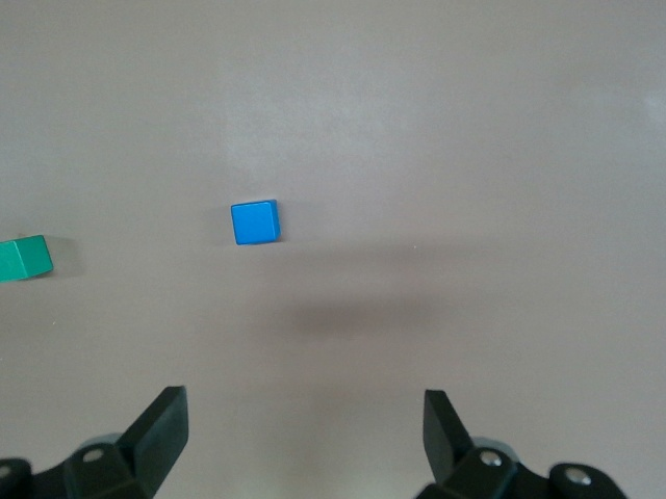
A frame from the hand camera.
<question>Checking: how far is point (419,346) from my camera right now, in centimetres? Format: JSON</question>
<answer>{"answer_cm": 57.4}</answer>
<question>the depth at point (516,470), in centimetres? Format: JSON</question>
<answer>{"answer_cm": 10.1}</answer>
<question>How far is point (403,445) from where the picture was taken, in centimetres? Format: JSON</question>
<answer>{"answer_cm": 60.1}</answer>
